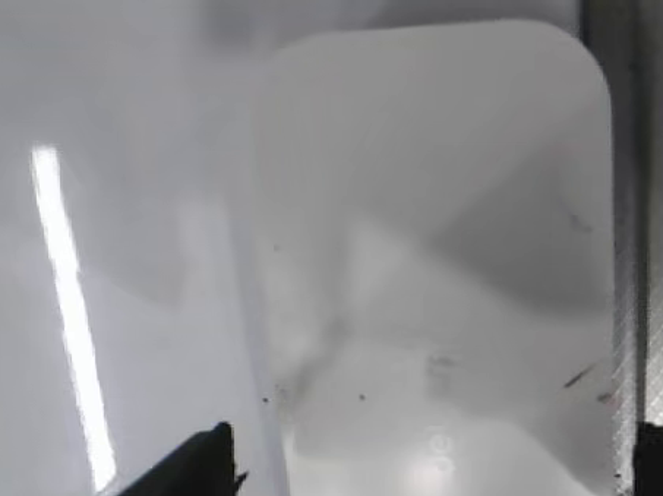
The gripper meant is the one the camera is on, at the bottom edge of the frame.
**Question:** Estimate the camera's range to the eraser at pixel x=442, y=366.
**Answer:** Approx. 138 mm.

**Question:** Across and up/down, how far is the eraser at pixel x=442, y=366 from where the TCP is pointing?
**Answer:** Right 3 mm, up 9 mm.

